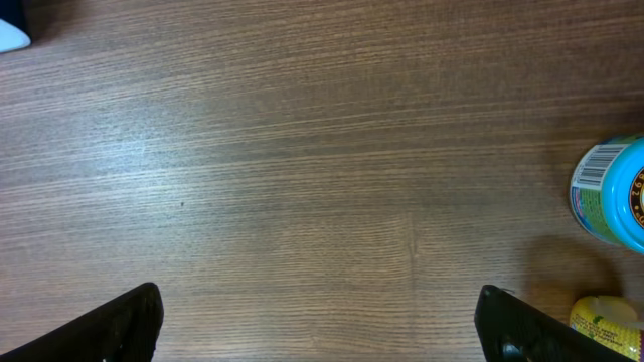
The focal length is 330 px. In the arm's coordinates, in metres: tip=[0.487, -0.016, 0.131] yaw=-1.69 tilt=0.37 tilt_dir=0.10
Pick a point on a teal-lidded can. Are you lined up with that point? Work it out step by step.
Teal-lidded can: at (607, 200)
Going straight down, the gripper lands at: (336, 215)
Error right in the picture ≈ 0.155 m
Error up in the picture ≈ 0.019 m
Picture right, in the arm's axes = (cos(yaw), sin(yaw)) = (cos(-1.69), sin(-1.69)) = (-0.119, -0.993)
Picture up, in the arm's axes = (-sin(yaw), cos(yaw)) = (0.993, -0.119)
Move = error right × picture right + error up × picture up = 0.155 × (-0.119, -0.993) + 0.019 × (0.993, -0.119) = (0.000, -0.156) m
Target = tip + move = (0.487, -0.016) + (0.000, -0.156) = (0.487, -0.172) m
Length of the move = √(0.000² + (-0.156)²) = 0.156 m
Lined up (within 0.02 m)? 0.156 ≥ 0.02, so no
